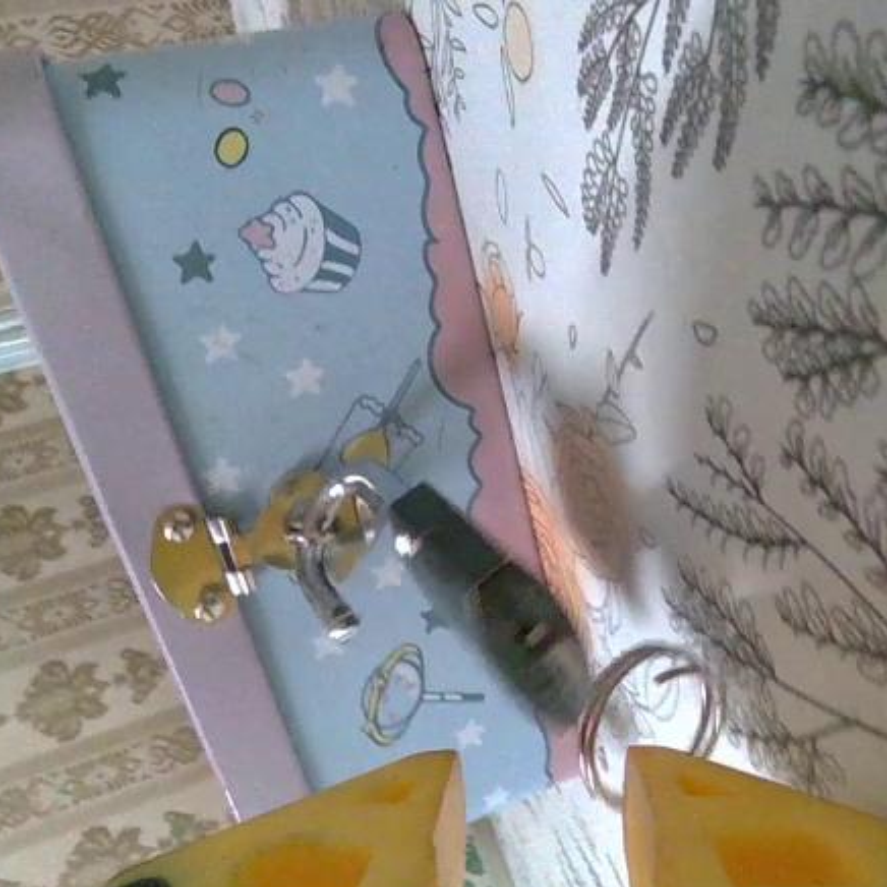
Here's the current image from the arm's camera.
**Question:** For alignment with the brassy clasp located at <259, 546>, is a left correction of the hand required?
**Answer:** yes

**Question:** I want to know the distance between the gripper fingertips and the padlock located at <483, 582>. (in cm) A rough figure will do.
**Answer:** 3

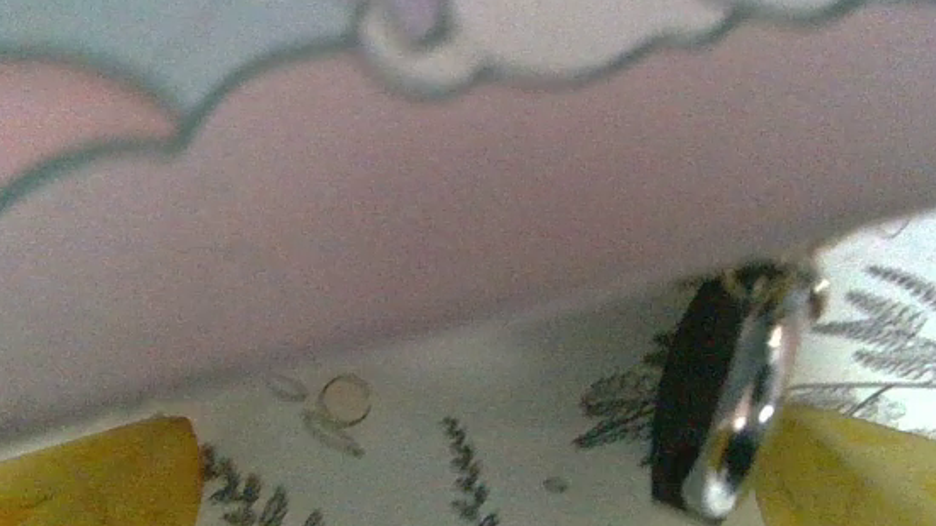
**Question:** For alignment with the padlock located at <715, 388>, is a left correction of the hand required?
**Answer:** no

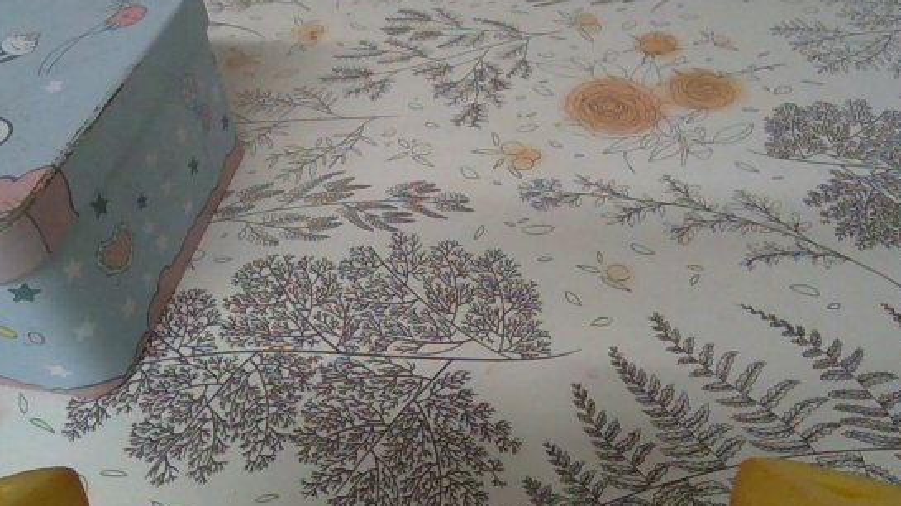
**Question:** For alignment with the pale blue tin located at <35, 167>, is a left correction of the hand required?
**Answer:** yes

